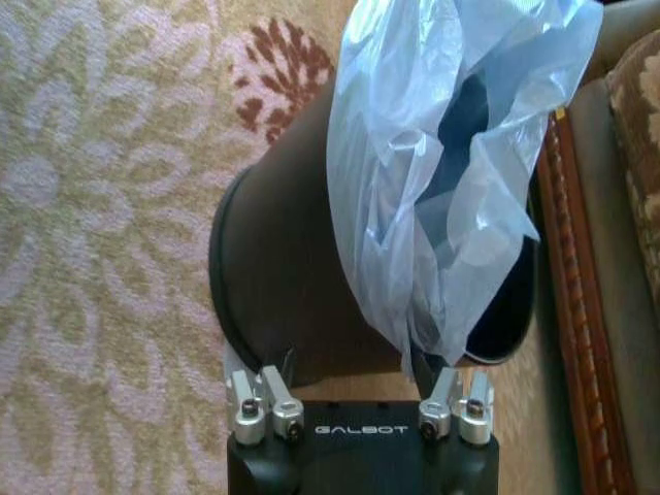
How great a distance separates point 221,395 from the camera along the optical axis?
36.8cm

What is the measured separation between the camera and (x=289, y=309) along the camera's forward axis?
0.296 m

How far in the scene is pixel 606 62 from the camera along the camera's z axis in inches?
30.64

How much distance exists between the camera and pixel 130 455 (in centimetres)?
30.9

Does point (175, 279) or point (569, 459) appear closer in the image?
point (175, 279)

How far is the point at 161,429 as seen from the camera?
0.328 metres

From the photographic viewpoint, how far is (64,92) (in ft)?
1.061

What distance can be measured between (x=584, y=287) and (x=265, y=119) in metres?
0.706

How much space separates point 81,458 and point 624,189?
3.083 feet

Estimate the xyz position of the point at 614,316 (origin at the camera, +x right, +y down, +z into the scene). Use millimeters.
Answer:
(567, 92, 674)

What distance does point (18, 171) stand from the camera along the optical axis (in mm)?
293

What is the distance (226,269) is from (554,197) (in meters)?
0.782

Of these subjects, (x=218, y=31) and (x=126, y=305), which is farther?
(x=218, y=31)

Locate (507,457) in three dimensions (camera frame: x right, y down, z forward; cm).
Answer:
(34.3, 29.8, 65.7)

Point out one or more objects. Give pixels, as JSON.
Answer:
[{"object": "garbage bag", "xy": [442, 176]}, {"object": "trash bin", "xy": [290, 289]}]

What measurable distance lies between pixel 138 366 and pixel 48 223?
125 mm

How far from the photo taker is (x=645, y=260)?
2.061ft

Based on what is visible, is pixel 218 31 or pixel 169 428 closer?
pixel 169 428
